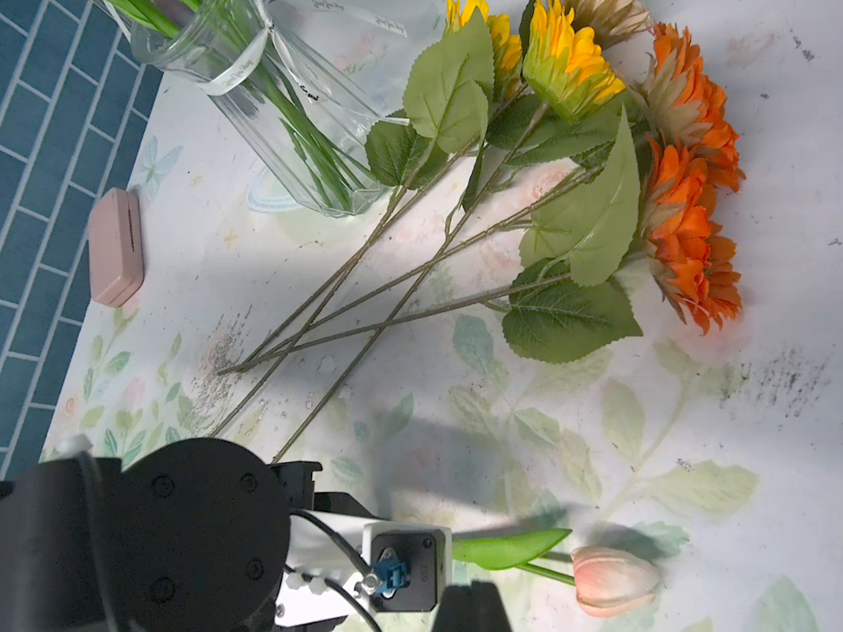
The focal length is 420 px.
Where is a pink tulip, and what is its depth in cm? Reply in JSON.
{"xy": [618, 579], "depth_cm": 23.3}
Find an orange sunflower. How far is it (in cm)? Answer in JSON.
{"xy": [685, 99], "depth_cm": 22.9}
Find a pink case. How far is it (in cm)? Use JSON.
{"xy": [115, 231], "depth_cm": 55.9}
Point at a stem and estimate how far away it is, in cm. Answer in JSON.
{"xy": [539, 283], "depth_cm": 29.8}
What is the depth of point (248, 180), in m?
0.503
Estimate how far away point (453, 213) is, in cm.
34.2
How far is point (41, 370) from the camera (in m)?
0.618
